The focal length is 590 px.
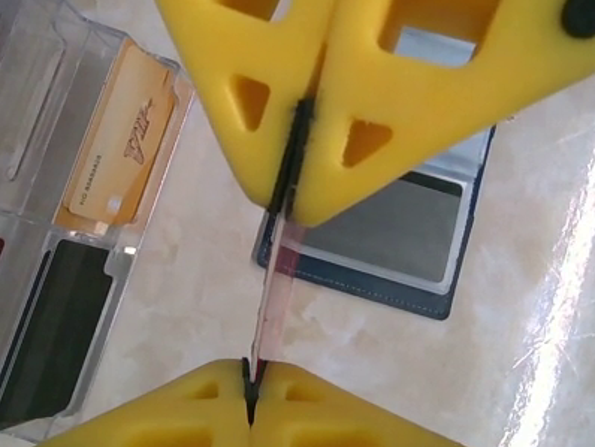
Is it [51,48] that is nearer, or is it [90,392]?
[51,48]

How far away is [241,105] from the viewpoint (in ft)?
0.219

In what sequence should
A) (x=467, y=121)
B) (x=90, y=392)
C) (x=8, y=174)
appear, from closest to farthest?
(x=467, y=121) → (x=8, y=174) → (x=90, y=392)

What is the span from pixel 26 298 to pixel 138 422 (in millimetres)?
211

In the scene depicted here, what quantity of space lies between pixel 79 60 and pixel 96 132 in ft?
0.125

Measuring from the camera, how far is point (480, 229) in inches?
12.74

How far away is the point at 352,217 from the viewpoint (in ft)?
1.017

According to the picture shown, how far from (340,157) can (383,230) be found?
24.9 centimetres

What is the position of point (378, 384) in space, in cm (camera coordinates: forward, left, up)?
(31.5, -4.1, -8.3)

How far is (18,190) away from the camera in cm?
25.6

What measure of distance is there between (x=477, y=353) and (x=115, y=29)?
264mm

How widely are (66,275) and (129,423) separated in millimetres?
219

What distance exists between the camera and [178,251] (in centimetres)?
31.5

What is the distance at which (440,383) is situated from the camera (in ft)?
1.039

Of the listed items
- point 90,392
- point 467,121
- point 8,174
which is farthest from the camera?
point 90,392

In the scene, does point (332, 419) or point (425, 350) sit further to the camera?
point (425, 350)

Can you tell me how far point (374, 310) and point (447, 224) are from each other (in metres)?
0.059

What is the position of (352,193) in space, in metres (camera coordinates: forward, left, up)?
(0.067, -0.006, 0.003)

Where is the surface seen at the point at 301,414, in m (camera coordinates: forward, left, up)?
(0.075, 0.000, -0.024)

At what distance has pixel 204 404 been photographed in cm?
7.7

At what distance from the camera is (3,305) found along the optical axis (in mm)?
260

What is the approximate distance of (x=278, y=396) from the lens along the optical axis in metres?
0.081

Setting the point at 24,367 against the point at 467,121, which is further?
the point at 24,367
